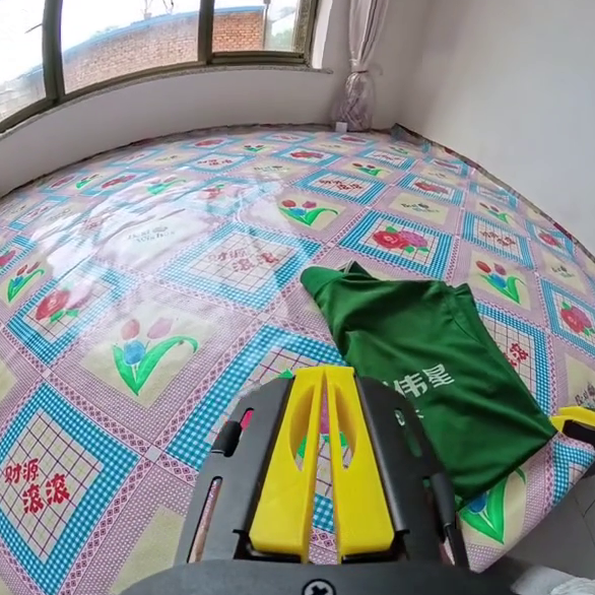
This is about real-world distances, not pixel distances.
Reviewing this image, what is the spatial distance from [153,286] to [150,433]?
0.274 metres

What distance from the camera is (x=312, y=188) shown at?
0.813 m

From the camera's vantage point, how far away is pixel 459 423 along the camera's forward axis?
11.80 inches

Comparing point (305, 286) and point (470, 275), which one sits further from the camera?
point (470, 275)

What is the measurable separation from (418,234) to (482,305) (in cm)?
25.1

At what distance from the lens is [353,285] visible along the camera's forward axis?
1.407ft

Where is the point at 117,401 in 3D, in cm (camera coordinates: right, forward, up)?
(-23.9, 31.4, -11.9)

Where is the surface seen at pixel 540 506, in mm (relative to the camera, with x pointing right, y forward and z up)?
(323, 211, -253)

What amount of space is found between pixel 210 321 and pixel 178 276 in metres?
0.140

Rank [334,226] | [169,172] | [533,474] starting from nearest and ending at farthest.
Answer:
[533,474]
[334,226]
[169,172]

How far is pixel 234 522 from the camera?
0.055 m

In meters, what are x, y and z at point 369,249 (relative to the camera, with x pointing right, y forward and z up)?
(0.145, 0.586, 0.104)

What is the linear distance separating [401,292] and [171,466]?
397 mm

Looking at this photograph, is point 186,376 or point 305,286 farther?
point 305,286

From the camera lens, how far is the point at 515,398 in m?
0.315

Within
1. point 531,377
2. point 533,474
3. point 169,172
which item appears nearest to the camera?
point 533,474

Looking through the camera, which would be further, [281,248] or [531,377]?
[281,248]

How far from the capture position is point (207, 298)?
45.8cm

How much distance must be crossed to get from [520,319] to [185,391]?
2.011 feet

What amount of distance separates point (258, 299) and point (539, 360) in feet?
1.689

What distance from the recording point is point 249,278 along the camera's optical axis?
1.630 ft

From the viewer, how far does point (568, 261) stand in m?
0.719

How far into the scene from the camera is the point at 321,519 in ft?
0.721
